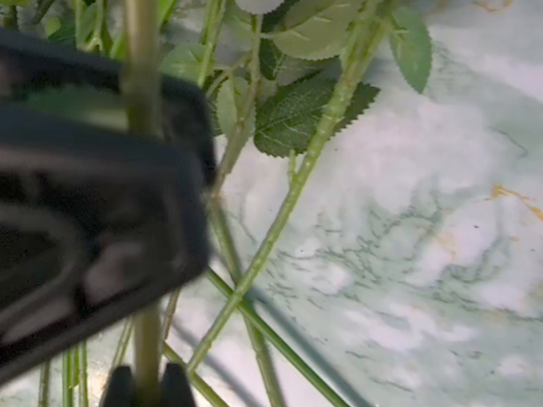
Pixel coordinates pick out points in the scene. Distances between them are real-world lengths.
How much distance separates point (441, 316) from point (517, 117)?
0.269ft

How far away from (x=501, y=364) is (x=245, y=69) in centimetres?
15.0

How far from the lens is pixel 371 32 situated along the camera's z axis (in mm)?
226

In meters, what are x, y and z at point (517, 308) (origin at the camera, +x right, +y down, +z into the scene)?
(0.090, 0.034, 0.255)

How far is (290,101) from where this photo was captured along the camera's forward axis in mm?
251

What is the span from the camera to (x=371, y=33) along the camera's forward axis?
0.226 m

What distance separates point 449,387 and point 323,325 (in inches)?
1.98

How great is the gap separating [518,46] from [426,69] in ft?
0.175

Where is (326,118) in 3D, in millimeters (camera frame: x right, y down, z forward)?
(22, -35, 239)

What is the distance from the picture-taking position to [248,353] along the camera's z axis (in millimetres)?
278

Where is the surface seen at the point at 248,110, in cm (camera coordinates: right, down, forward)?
(-1.1, -4.1, 25.6)

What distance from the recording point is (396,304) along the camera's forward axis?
26.3cm

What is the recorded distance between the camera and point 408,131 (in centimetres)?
25.6

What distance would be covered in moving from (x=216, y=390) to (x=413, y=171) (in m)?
0.133

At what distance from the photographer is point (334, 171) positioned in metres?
0.264

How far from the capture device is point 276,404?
27.6 centimetres

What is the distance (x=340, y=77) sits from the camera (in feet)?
0.773
